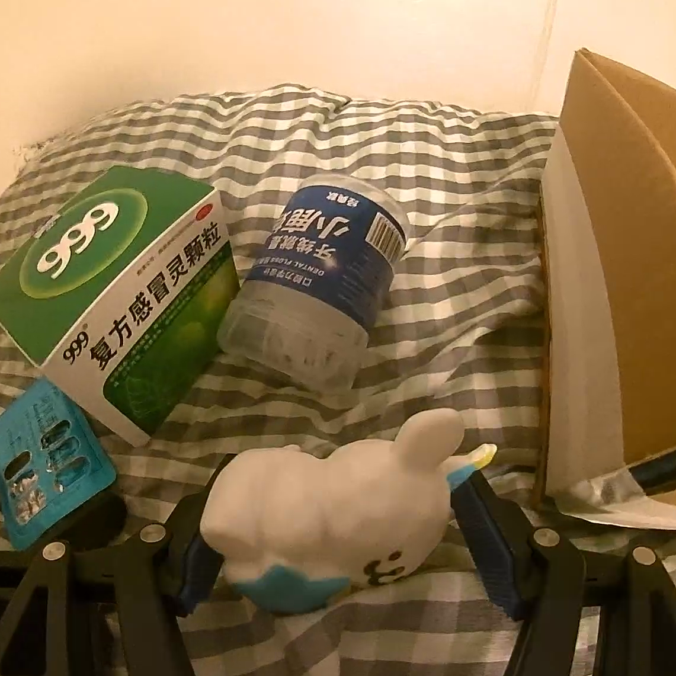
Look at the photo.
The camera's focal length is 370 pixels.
Measured across, the blue label seen at column 320, row 288 comes to 5 centimeters.
